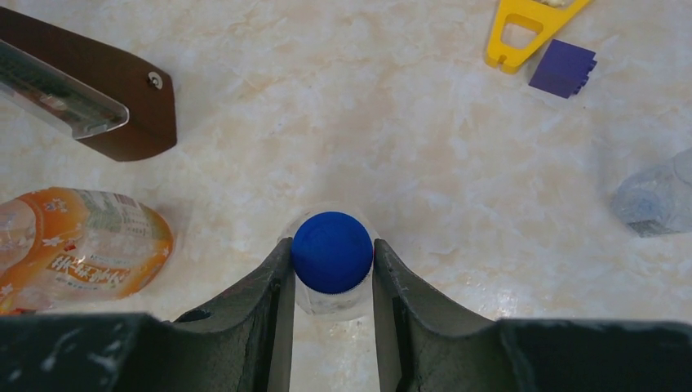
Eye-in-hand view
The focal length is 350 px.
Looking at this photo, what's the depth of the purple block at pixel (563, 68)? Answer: 311 millimetres.
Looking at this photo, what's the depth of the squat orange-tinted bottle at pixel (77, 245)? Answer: 299 millimetres.
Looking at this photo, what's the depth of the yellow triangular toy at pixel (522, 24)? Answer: 353 millimetres.
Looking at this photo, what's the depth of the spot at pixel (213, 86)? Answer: 435 millimetres.
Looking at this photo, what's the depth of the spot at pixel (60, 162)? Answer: 473 millimetres.
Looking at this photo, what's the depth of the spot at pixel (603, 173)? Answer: 317 millimetres.
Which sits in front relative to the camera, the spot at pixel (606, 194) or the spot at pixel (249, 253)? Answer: The spot at pixel (606, 194).
